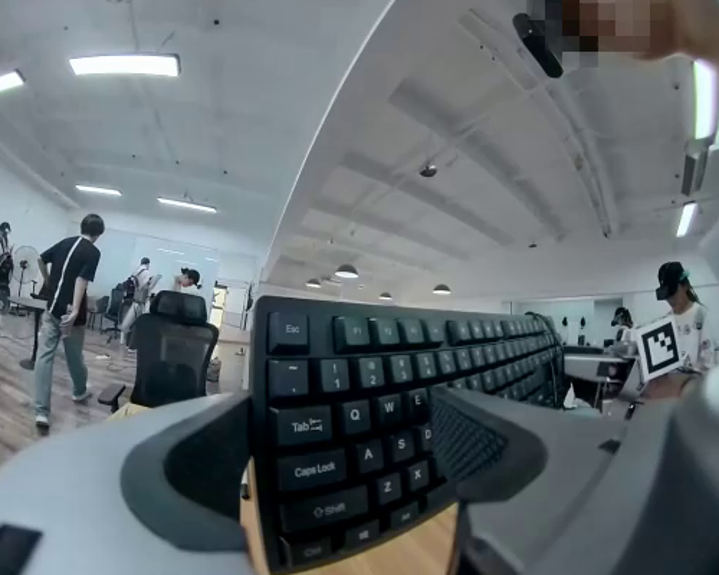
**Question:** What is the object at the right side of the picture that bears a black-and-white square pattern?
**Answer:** It is a white panel printed with a black-and-white fiducial marker.

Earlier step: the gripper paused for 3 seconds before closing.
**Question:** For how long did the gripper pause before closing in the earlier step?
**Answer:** 3 seconds.

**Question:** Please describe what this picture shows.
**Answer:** A wide-angle view from a gripper shows a black computer keyboard between its jaws, with several people, an office chair and ceiling lights in a large white room behind it.

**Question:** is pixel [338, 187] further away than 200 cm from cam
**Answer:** yes

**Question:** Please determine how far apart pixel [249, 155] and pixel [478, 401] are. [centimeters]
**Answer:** 423 cm

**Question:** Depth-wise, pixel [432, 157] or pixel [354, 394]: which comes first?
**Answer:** pixel [354, 394]

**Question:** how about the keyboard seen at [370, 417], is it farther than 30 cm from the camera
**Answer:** no

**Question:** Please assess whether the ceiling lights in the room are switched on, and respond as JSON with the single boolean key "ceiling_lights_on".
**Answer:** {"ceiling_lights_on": true}

